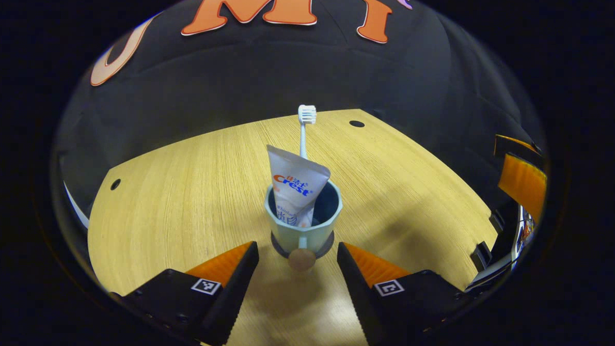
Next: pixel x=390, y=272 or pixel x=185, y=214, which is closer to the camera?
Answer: pixel x=390, y=272
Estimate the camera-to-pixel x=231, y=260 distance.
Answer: 99 mm
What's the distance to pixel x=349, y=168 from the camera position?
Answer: 360 mm
